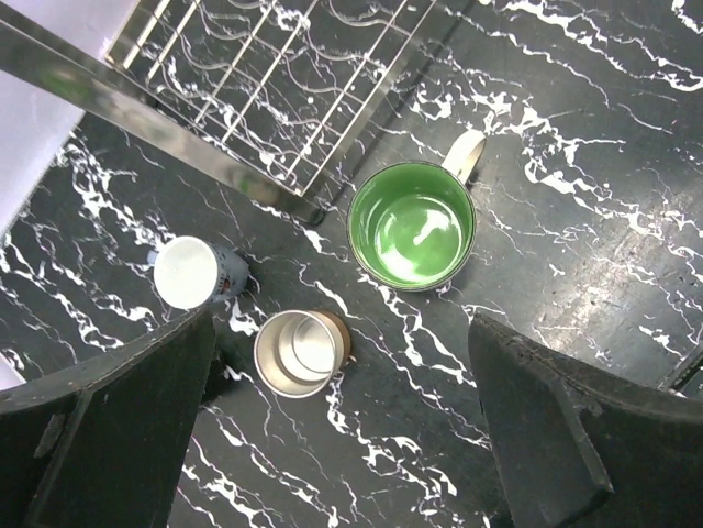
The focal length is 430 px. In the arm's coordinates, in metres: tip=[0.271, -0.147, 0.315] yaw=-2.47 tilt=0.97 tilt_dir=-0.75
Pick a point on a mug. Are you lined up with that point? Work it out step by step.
Mug: at (199, 272)
Where the gripper would land if it went straight down: (406, 308)
Offset right in the image ~ -0.187 m
Offset up in the image ~ 0.033 m
Image right, in the arm's axes = (cos(yaw), sin(yaw)) = (cos(-2.47), sin(-2.47)) = (-0.783, -0.622)
Image up, in the arm's axes = (-sin(yaw), cos(yaw)) = (0.622, -0.783)
Move = offset right * image right + offset up * image up = -0.187 * (-0.783, -0.622) + 0.033 * (0.622, -0.783) = (0.167, 0.090) m
New position = tip + move = (0.271, -0.147) + (0.167, 0.090) = (0.438, -0.057) m
Distance to move = sqrt(0.167**2 + 0.090**2) = 0.190 m
Lined up (within 0.02 m)? 0.190 >= 0.02, so no
